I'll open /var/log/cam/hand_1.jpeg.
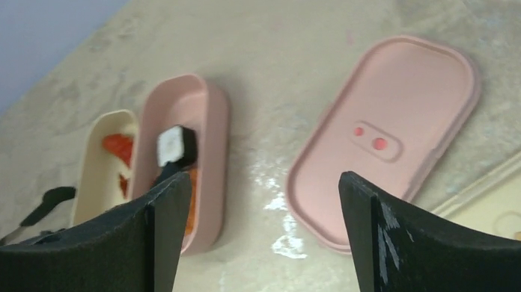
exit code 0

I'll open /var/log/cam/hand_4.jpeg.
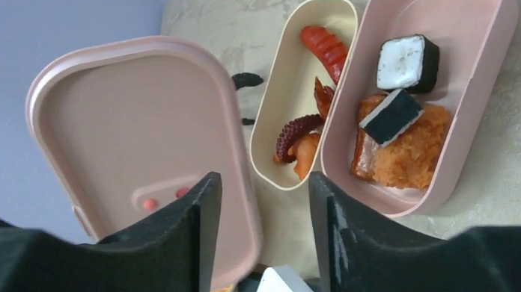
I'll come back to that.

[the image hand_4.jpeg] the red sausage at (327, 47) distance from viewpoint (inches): 12.2
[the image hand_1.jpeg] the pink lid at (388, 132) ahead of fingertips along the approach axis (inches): 3.8
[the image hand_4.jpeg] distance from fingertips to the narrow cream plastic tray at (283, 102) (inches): 8.9
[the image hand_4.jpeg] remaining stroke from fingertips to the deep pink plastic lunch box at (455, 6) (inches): 6.3
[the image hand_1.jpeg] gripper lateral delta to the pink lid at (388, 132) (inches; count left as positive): -3.9
